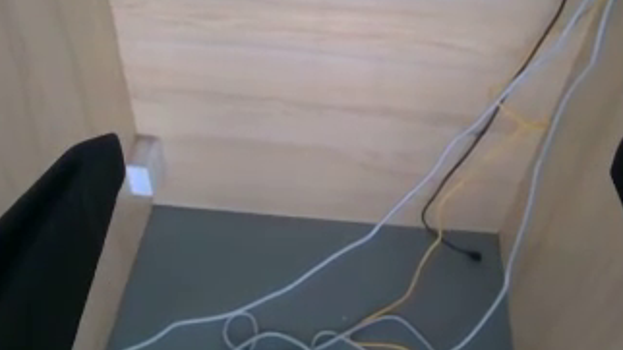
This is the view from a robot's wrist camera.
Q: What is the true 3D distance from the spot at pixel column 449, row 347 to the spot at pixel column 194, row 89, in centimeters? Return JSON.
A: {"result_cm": 65.8}
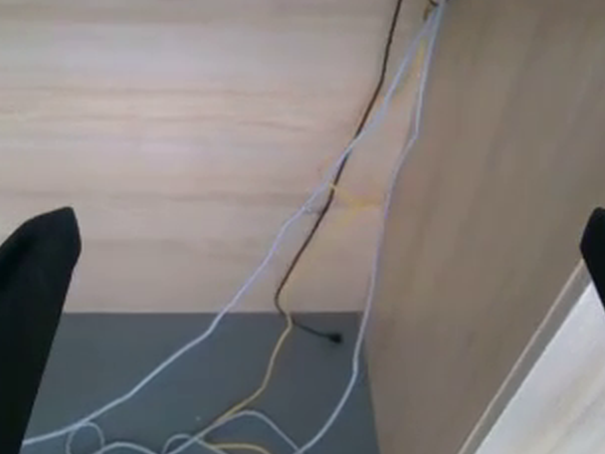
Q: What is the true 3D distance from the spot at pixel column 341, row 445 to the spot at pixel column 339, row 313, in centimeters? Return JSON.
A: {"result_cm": 27.5}
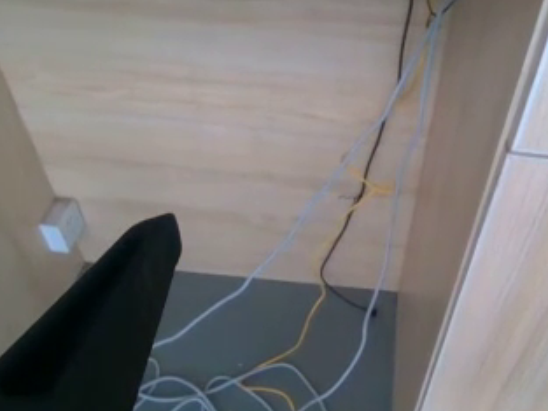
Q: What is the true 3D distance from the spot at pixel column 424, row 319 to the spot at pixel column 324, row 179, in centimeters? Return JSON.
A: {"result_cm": 43.6}
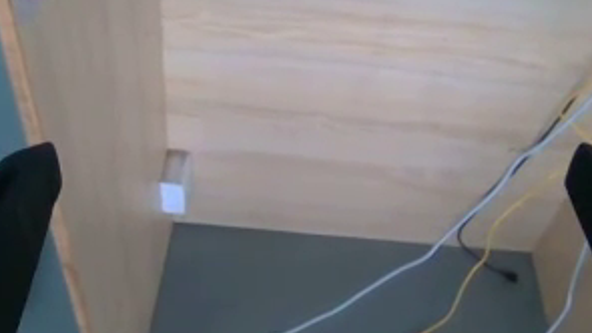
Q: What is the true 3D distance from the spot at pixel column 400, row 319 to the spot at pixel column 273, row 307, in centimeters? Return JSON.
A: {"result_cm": 23.6}
